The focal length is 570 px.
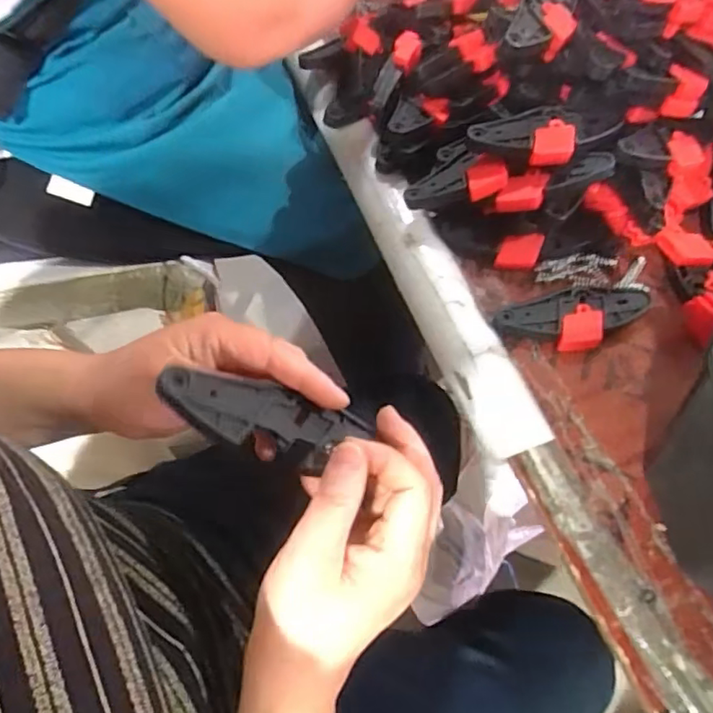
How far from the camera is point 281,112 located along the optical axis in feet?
1.741

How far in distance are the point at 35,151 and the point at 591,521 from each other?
1.578 feet

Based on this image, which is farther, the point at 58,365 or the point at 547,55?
the point at 547,55

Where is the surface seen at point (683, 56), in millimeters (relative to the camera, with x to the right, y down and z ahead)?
(260, -238, 455)

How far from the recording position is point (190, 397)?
0.271m

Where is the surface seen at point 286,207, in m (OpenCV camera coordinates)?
(-0.069, -0.147, 0.564)

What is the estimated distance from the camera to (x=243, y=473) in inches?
20.48

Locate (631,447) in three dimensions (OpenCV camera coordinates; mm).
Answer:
(190, 63, 396)

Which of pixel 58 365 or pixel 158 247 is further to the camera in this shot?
pixel 158 247

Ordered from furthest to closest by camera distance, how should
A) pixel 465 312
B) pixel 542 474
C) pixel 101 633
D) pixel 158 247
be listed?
pixel 158 247, pixel 465 312, pixel 542 474, pixel 101 633

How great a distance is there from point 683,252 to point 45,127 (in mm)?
505

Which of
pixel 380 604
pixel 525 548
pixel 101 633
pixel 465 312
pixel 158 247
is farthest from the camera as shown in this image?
pixel 525 548

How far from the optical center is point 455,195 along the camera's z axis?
1.472ft

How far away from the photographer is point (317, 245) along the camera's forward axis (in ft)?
1.943

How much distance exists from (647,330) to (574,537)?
178mm

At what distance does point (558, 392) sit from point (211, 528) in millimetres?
292

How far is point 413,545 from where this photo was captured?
0.866ft

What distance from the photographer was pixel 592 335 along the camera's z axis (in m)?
0.426

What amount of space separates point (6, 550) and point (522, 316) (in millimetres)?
359

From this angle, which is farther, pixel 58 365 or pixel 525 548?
pixel 525 548

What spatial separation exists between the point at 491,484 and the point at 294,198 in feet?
1.559

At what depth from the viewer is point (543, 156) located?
0.428m

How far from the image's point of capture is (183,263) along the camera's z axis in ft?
1.816
